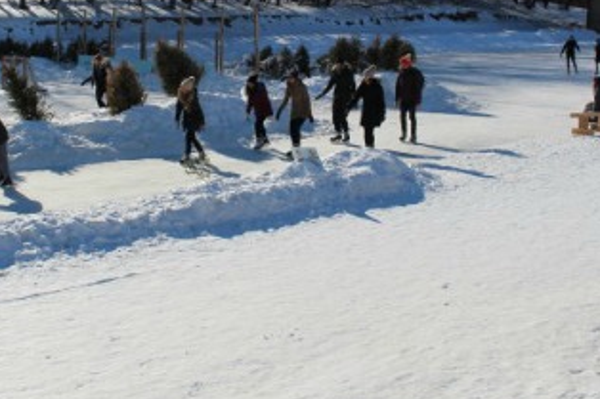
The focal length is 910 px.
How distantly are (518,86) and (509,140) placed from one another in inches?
454

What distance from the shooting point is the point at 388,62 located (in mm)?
26182

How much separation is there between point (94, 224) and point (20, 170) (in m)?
5.01

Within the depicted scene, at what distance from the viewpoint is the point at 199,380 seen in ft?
19.4

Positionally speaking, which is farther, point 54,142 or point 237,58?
point 237,58

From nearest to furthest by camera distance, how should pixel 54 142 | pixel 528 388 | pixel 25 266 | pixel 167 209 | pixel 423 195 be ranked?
pixel 528 388, pixel 25 266, pixel 167 209, pixel 423 195, pixel 54 142

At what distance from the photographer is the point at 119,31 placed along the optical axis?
46449mm

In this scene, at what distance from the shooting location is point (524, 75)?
105 feet

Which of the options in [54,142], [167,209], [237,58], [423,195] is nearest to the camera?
[167,209]

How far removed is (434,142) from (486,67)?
20151 millimetres

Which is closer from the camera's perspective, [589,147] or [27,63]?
[589,147]

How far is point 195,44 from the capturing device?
1740 inches

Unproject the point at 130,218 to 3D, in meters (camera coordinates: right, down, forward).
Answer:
(-1.85, 0.21, 9.91)

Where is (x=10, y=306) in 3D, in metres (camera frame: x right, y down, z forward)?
(-2.41, 0.89, 7.54)

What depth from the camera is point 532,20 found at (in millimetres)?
70124

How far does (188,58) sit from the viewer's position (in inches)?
889

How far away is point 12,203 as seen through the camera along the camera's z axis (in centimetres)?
1158

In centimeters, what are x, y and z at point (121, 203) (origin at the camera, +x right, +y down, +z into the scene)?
(-210, 4, 1065)

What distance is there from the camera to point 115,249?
30.5 feet

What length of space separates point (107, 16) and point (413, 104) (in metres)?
35.4

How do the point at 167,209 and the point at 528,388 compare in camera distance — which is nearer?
the point at 528,388

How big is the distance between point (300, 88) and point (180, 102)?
2.36 m

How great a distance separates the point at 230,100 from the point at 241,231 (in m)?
8.62
